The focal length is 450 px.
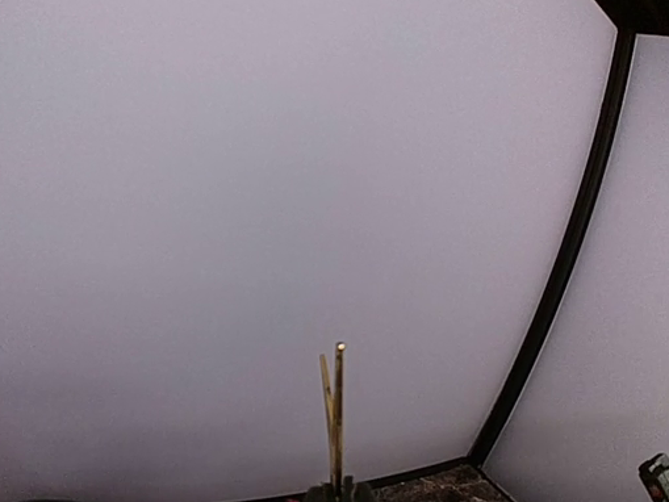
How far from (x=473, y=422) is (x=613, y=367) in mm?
309

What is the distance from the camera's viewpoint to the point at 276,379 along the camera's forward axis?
0.575 meters

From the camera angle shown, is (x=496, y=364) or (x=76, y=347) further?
(x=496, y=364)

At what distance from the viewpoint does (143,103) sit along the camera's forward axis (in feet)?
1.287

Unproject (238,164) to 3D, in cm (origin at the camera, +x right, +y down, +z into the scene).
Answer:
(-10.0, -9.0, 46.0)

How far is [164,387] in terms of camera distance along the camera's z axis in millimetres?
499

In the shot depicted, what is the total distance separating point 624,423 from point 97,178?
0.877 meters

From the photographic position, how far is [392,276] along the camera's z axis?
61.2cm

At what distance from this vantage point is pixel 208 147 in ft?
1.436

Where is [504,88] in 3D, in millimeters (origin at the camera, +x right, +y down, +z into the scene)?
(247, -237, 598)

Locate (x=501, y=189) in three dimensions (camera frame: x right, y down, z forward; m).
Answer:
(0.258, -0.095, 0.663)

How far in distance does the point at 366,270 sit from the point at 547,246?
0.404m

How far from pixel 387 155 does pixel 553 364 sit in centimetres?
56.8

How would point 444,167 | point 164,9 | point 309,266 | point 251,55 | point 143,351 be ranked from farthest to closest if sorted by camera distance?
point 444,167 > point 309,266 > point 143,351 > point 251,55 > point 164,9

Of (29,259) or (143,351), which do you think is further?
(143,351)

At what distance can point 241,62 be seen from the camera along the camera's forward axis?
42.4cm

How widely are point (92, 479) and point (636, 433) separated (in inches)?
34.01

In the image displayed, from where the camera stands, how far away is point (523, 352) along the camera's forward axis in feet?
2.759

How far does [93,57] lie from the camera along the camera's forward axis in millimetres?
354

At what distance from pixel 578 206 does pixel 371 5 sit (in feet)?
1.832

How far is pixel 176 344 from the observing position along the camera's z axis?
0.491 m

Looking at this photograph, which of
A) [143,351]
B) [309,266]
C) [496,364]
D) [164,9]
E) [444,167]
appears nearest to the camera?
[164,9]
